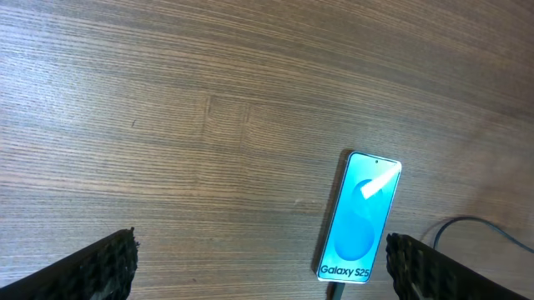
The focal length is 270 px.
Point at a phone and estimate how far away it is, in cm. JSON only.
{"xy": [371, 174], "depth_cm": 29.5}
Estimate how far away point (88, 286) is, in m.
0.072
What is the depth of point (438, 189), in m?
0.337
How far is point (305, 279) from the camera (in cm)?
29.9
